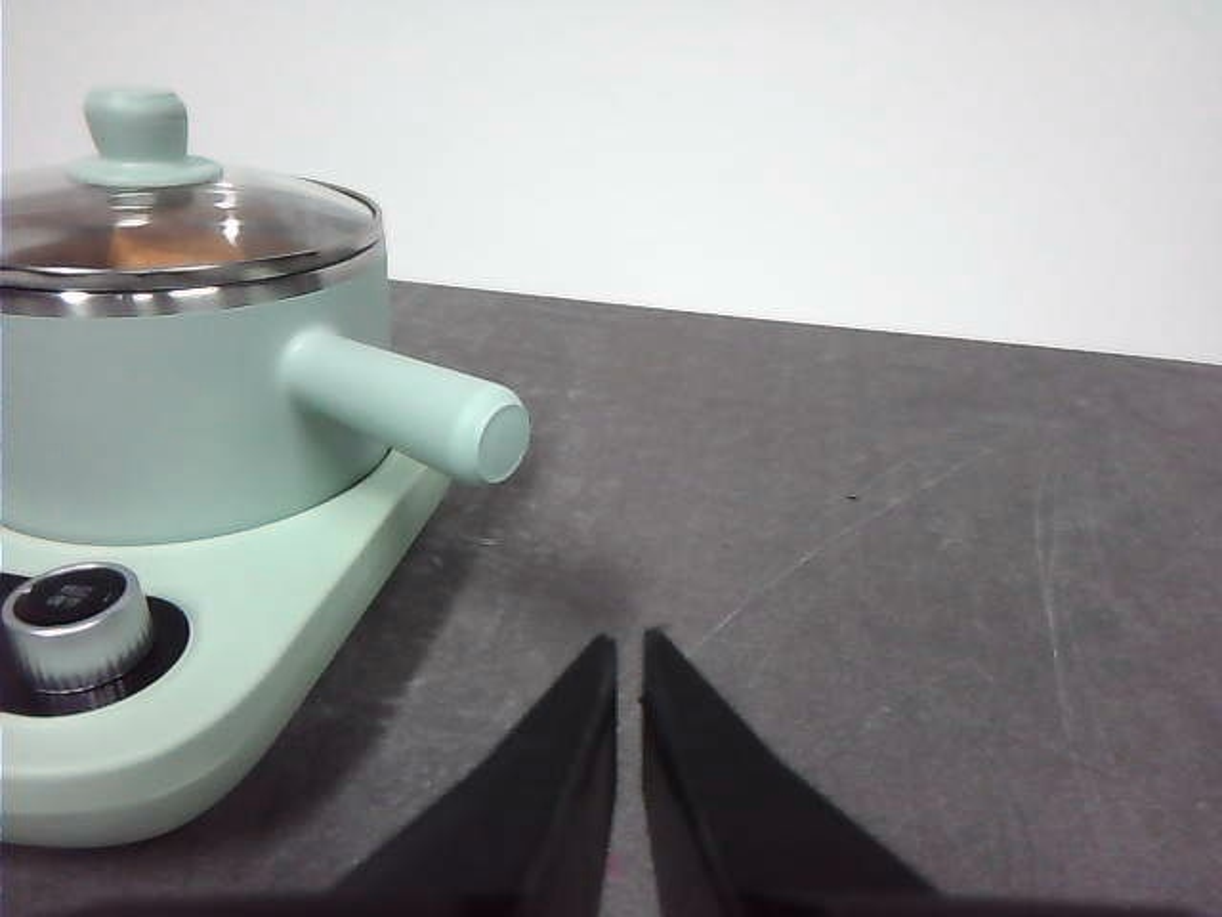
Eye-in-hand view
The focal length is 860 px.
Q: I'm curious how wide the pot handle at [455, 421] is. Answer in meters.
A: 0.027
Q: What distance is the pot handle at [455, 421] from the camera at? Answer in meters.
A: 0.248
